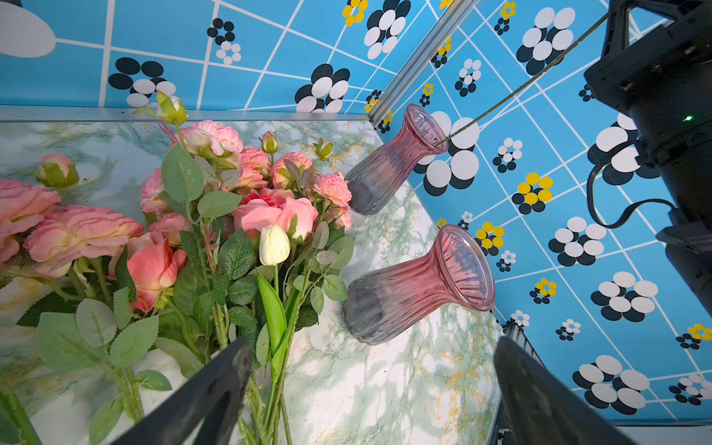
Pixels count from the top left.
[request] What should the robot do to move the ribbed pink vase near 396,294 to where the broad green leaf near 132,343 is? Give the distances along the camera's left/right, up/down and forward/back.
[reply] 9.9in to the left / 0.4in down / 4.0in back
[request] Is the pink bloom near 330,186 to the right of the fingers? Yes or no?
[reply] No
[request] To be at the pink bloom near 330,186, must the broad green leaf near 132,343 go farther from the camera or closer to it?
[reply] Farther
